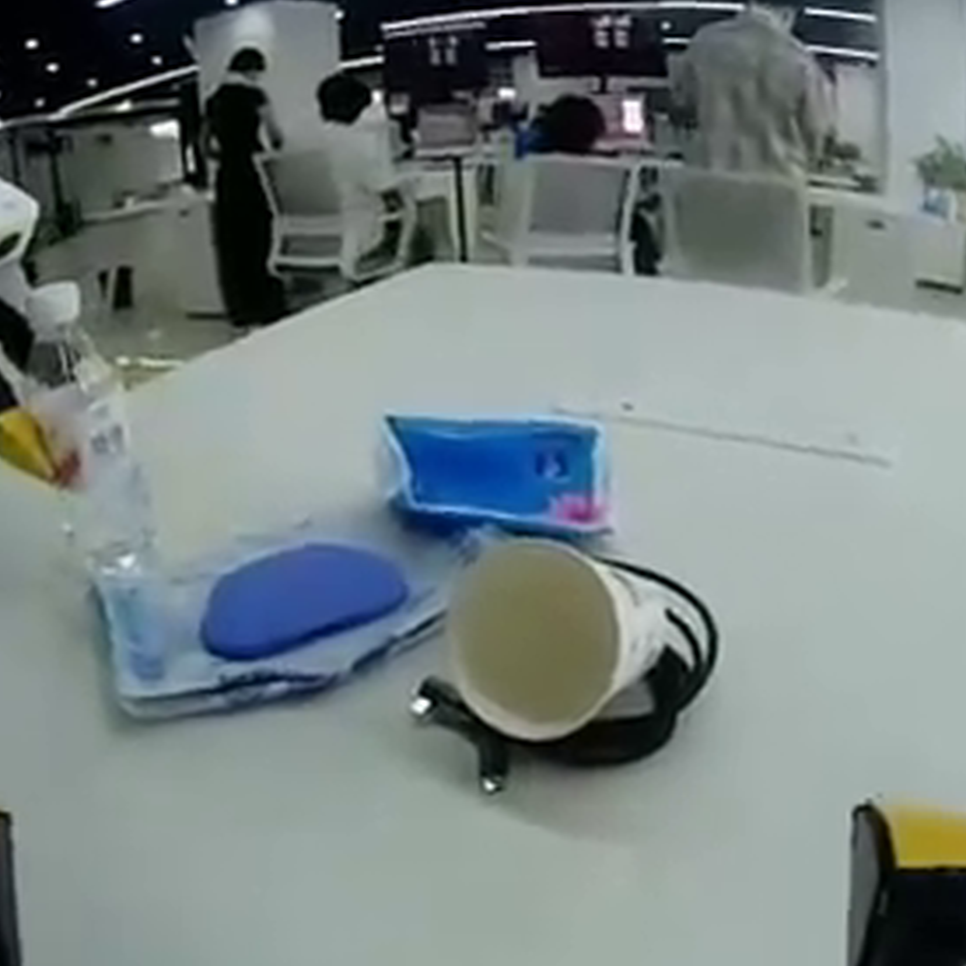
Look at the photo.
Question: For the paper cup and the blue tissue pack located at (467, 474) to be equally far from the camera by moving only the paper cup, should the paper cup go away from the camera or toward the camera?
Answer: Away from the camera

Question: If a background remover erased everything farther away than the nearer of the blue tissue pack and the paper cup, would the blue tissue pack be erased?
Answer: Yes

